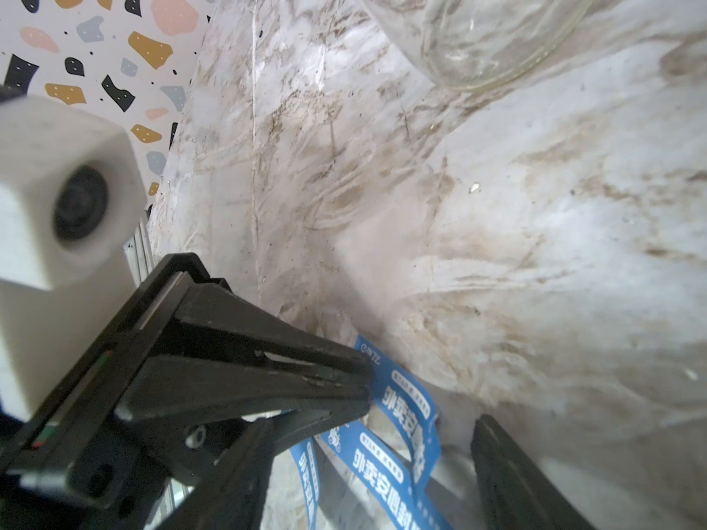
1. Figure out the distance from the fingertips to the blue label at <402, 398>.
0.024 m
